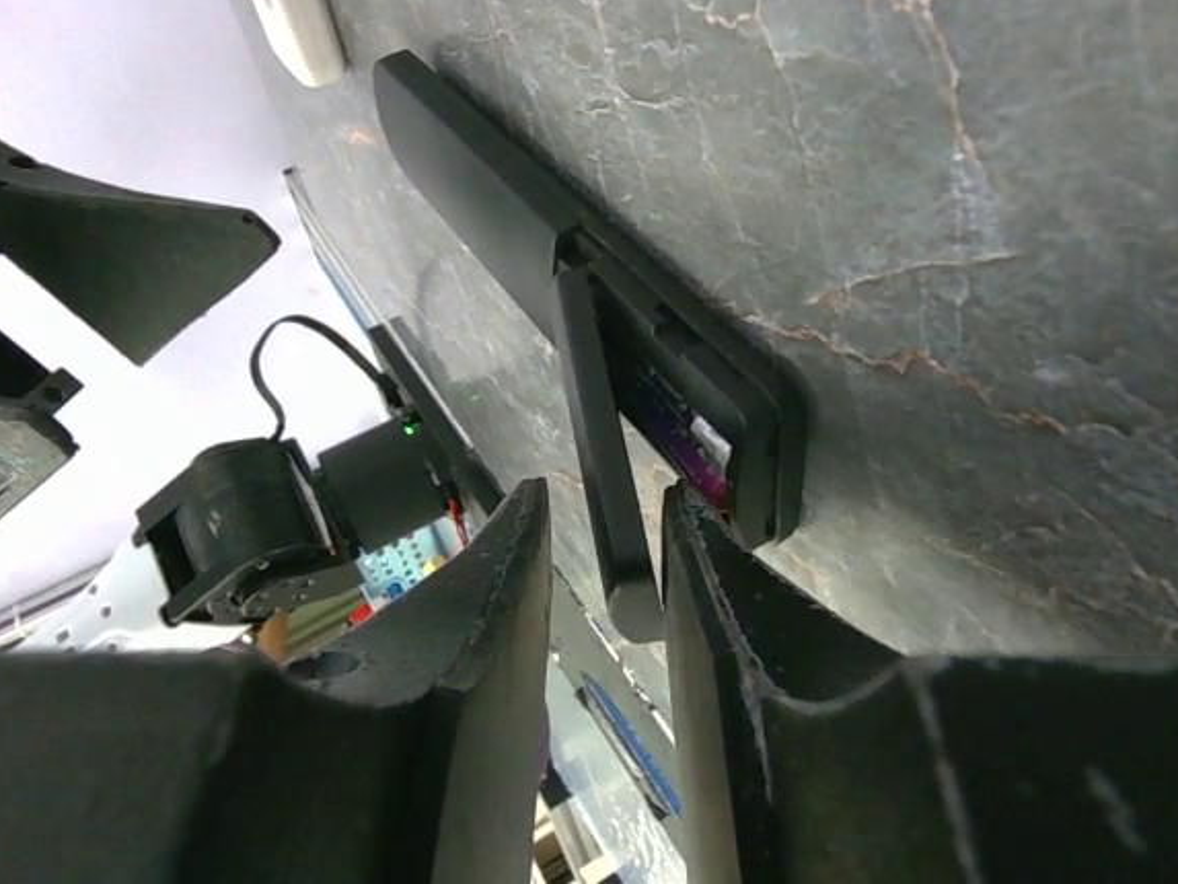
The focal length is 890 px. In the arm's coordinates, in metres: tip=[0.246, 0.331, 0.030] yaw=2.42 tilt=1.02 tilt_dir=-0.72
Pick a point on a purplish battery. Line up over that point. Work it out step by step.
Purplish battery: at (697, 436)
Where the gripper would land: (662, 464)
Error right in the image: about 0.007 m
Error up in the image: about 0.015 m
Image right, in the arm's axes = (cos(yaw), sin(yaw)) = (cos(2.42), sin(2.42)) = (-0.751, 0.661)
Image up, in the arm's axes = (-sin(yaw), cos(yaw)) = (-0.661, -0.751)
Move = error right * image right + error up * image up = 0.007 * (-0.751, 0.661) + 0.015 * (-0.661, -0.751) = (-0.015, -0.007) m
Target = tip + move = (0.246, 0.331) + (-0.015, -0.007) = (0.231, 0.324) m
Distance to move = sqrt((-0.015)^2 + (-0.007)^2) = 0.017 m
Lined up before the move (within 0.02 m)? 0.017 < 0.02, so yes
